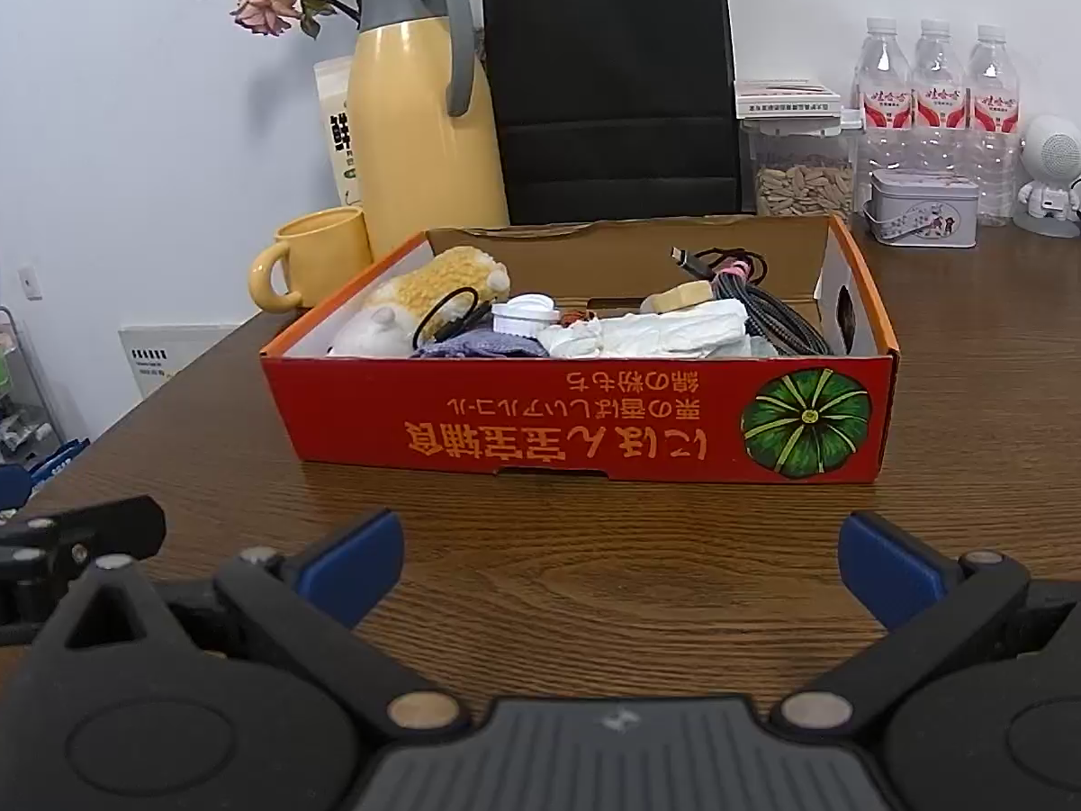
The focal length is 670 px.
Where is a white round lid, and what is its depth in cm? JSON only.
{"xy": [524, 314], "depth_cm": 38.4}
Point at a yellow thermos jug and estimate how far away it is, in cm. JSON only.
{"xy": [424, 103], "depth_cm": 53.2}
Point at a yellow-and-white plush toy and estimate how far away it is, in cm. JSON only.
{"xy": [434, 292], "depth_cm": 40.4}
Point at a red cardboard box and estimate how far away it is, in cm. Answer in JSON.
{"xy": [585, 417], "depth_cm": 31.0}
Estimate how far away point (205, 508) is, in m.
0.33
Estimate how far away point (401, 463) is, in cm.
34.8
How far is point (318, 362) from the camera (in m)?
0.32
